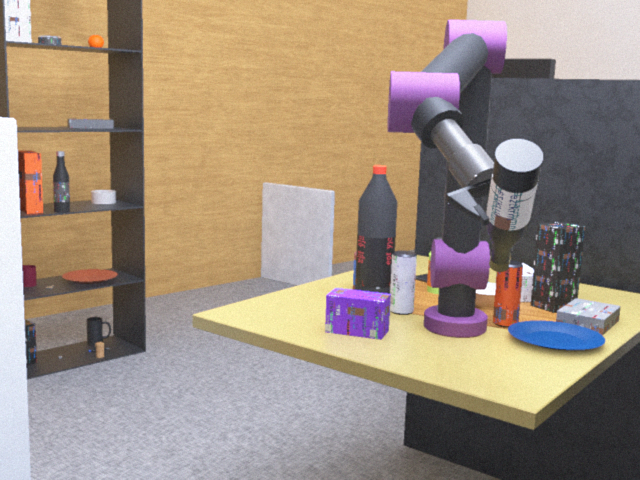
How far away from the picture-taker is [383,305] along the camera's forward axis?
145.7cm

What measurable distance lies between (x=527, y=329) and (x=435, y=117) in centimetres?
58.8

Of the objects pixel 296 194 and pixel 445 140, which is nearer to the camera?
pixel 445 140

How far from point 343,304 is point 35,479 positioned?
4.034 ft

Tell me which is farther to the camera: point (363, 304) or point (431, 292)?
point (431, 292)

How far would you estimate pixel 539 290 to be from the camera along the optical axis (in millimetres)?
1725

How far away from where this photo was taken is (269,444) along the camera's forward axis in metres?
2.427

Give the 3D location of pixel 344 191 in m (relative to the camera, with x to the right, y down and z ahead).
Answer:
(0.164, -0.324, 5.049)

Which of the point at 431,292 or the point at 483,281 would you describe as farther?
the point at 431,292

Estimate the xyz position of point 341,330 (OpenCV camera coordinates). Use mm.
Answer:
(42, 179, 1493)

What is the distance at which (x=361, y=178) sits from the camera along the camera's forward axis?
202.57 inches

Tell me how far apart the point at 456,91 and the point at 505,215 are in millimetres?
252

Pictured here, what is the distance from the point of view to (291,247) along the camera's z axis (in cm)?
445.6

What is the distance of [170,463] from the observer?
2.281 m

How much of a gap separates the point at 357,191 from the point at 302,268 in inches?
36.98

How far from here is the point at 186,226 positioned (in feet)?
13.823

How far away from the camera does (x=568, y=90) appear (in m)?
1.982
